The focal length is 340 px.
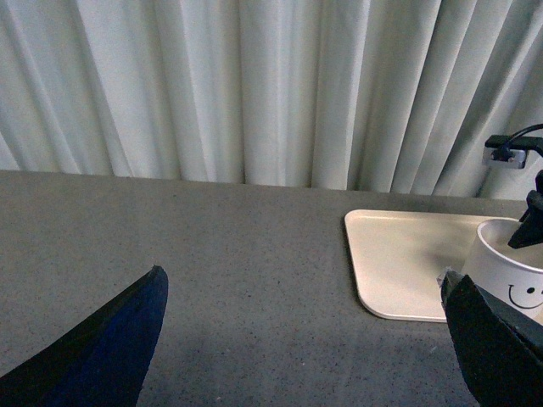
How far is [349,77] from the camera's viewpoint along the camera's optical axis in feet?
1.727

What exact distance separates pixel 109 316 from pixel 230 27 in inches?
22.06

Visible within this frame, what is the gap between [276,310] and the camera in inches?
15.56

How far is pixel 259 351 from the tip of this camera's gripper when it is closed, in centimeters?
27.8

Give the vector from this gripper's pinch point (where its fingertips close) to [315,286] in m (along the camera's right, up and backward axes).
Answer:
(0.047, -0.078, -0.330)

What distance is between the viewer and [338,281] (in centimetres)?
44.0

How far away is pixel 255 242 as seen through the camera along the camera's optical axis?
0.510m

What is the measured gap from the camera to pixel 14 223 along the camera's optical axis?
0.544 metres

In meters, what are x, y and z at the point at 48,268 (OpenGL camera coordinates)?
(-0.300, -0.081, -0.452)

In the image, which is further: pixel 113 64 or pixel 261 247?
pixel 113 64

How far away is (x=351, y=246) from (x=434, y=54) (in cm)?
30.9

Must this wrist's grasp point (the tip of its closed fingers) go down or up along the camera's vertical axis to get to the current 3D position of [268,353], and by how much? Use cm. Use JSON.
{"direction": "down", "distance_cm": 12.7}

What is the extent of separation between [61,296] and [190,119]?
34.3 cm

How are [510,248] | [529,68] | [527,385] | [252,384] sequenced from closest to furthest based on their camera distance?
1. [527,385]
2. [252,384]
3. [510,248]
4. [529,68]

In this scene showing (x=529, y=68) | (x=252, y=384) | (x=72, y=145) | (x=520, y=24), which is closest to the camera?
(x=252, y=384)

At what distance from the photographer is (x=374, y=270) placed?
0.456m

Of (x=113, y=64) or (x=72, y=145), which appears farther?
(x=72, y=145)

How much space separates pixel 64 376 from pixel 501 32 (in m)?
0.624

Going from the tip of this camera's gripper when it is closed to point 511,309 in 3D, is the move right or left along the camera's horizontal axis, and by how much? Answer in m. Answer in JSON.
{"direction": "right", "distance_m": 0.049}

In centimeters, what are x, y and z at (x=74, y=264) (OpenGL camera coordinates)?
(-26.8, -7.7, -45.8)

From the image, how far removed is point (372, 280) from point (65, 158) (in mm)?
619

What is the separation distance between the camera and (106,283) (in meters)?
0.428

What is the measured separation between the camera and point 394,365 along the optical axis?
13.29 inches

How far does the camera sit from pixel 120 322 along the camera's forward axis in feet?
0.245

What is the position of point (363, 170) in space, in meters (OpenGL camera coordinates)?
(0.179, 0.074, -0.656)

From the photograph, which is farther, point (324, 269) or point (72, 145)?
point (72, 145)

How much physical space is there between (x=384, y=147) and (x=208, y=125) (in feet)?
1.047
